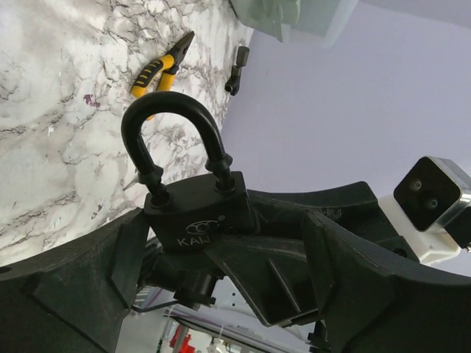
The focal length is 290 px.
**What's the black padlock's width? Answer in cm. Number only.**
4.0

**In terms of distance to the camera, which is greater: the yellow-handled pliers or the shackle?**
yellow-handled pliers

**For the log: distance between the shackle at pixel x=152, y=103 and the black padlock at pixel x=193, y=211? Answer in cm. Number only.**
5.5

